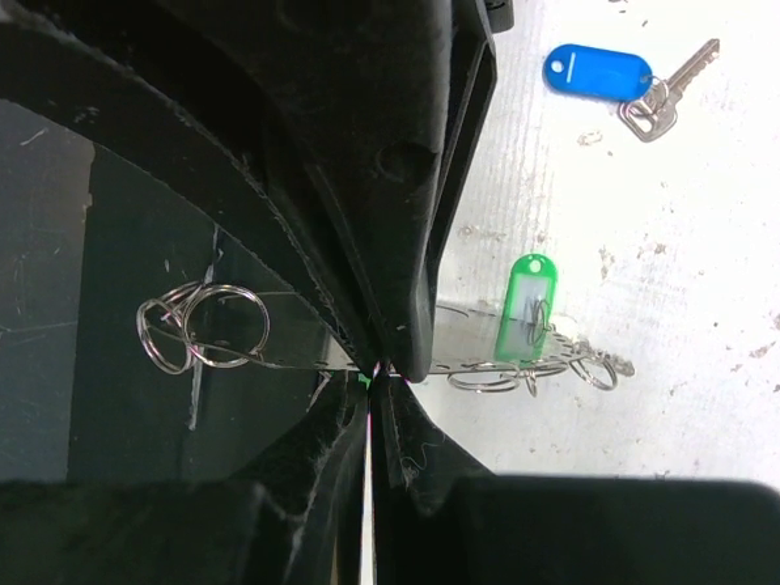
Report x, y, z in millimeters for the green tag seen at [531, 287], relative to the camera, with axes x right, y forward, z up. (75, 281, 13)
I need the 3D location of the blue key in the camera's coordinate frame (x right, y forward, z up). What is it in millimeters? (101, 261, 111)
